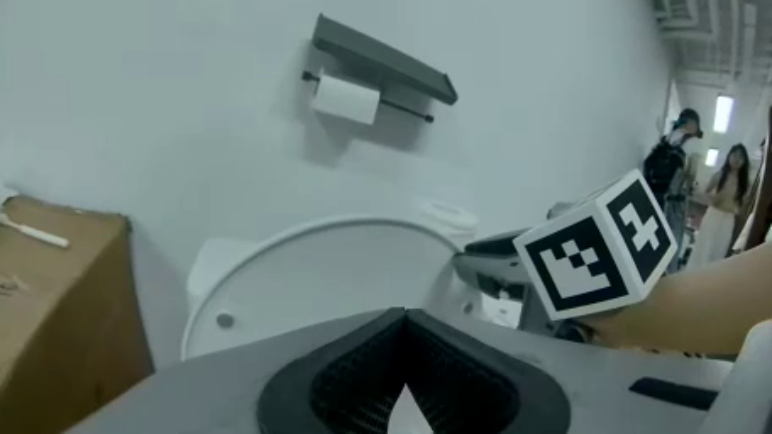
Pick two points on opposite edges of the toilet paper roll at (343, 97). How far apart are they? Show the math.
True size: about 10.3 cm
Opposite edges: (316, 91), (376, 106)
Apparent size = sqrt((376 - 316)^2 + (106 - 91)^2) = 62 px
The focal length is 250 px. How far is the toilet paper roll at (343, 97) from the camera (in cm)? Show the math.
Distance from the camera = focal length * true size / apparent size = 250 * 10.3 / 62 = 41.5 cm
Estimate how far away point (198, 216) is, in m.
0.396
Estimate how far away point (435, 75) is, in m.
0.490
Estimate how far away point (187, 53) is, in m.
0.318
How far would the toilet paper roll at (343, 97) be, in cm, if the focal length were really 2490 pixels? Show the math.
Distance from the camera = focal length * true size / apparent size = 2490 * 10.3 / 62 = 413.7 cm
